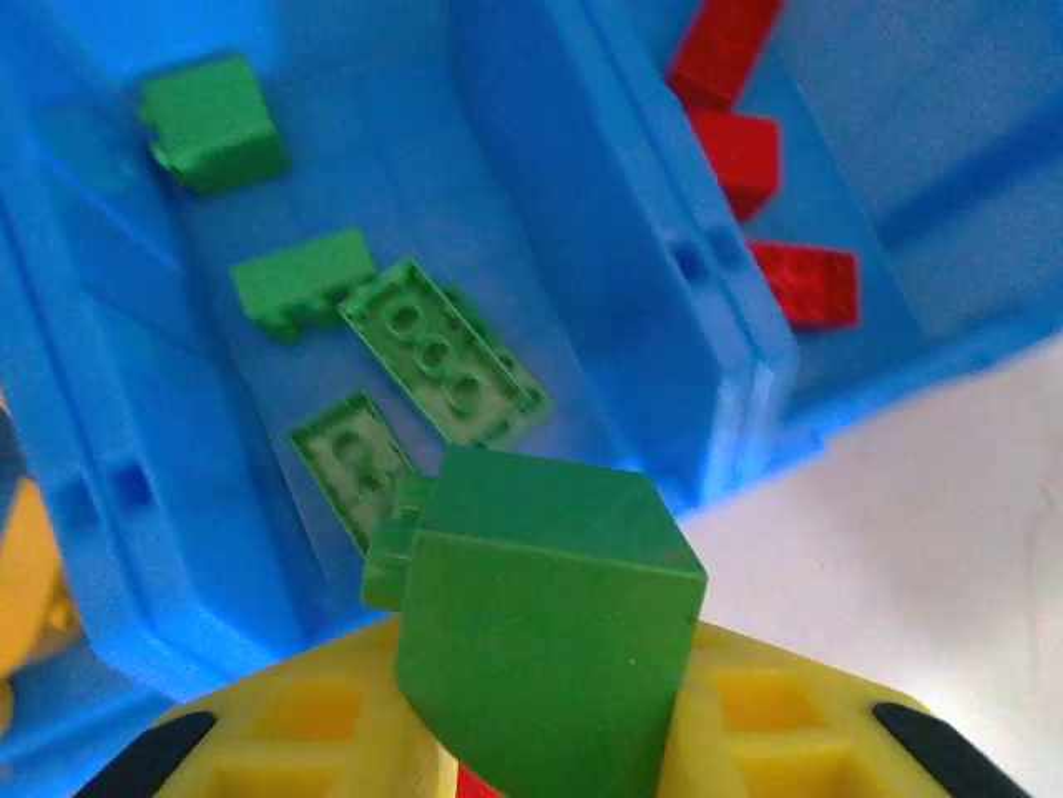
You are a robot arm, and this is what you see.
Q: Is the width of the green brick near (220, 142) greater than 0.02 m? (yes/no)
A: yes
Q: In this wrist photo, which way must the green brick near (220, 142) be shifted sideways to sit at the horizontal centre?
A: right
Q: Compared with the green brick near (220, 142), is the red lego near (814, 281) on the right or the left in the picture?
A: right
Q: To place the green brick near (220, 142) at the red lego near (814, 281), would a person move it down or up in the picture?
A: down
